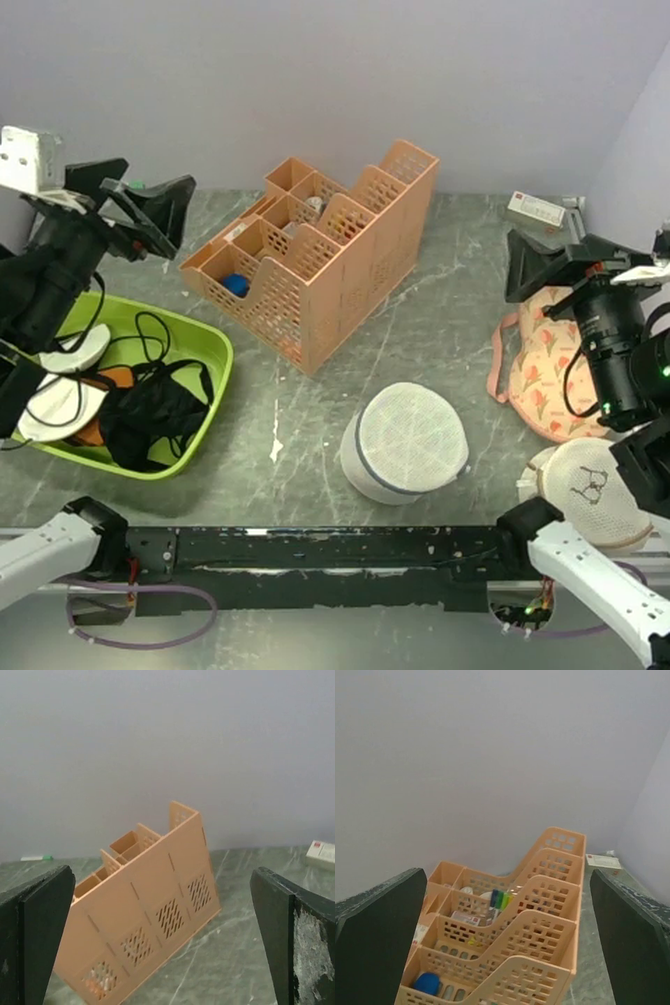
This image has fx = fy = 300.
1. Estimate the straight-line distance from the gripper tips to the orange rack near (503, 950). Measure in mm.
Approx. 403 millimetres.
